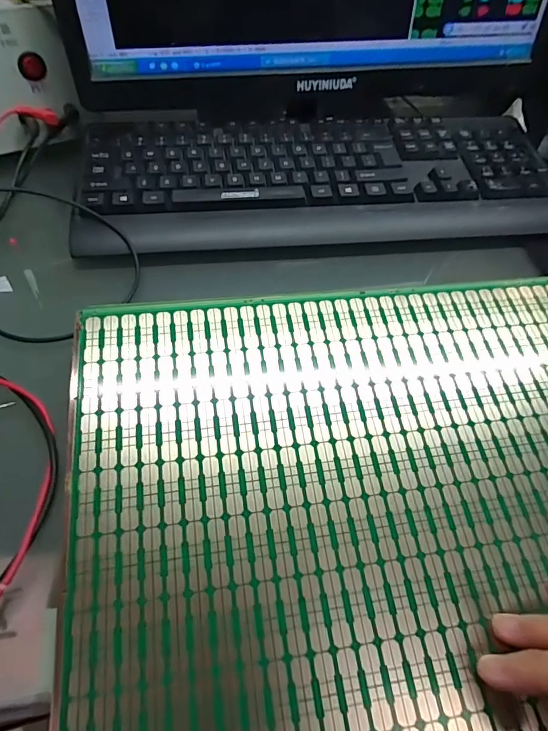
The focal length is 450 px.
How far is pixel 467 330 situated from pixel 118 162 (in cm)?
33.0

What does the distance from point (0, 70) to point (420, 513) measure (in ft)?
1.63

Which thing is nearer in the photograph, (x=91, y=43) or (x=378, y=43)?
(x=91, y=43)

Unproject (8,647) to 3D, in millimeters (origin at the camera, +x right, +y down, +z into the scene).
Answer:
(-126, 134, 211)

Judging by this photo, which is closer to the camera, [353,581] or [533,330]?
[353,581]

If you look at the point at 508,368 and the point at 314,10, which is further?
the point at 314,10

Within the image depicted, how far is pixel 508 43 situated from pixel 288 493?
465 mm

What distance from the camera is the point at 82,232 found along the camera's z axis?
365 mm

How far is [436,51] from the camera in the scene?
41.7 centimetres

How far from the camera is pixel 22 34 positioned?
382 mm

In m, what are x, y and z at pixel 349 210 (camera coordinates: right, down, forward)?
(0.066, -0.135, 0.390)

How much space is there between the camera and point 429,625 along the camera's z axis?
0.26m

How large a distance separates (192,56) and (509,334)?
359 millimetres

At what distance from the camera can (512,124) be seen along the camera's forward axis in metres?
0.46

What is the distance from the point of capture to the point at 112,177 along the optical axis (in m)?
0.38

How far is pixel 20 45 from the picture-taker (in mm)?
387

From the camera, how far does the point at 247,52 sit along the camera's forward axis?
1.286 ft

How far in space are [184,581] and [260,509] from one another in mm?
62

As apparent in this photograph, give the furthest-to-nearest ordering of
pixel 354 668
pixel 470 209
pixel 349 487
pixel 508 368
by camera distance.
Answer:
pixel 470 209, pixel 508 368, pixel 349 487, pixel 354 668

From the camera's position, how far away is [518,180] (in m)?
0.41

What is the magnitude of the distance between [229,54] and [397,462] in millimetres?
369

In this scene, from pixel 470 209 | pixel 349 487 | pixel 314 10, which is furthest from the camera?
pixel 314 10

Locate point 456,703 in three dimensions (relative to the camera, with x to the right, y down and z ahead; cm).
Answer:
(10.1, 18.5, 24.3)
